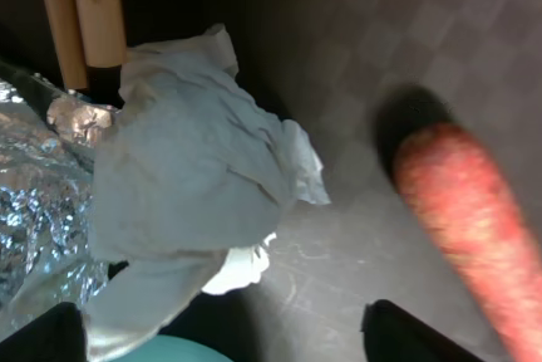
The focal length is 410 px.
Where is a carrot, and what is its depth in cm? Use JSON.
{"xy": [456, 191], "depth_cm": 11.5}
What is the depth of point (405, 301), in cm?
15.2
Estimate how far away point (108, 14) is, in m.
0.073
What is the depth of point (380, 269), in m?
0.149
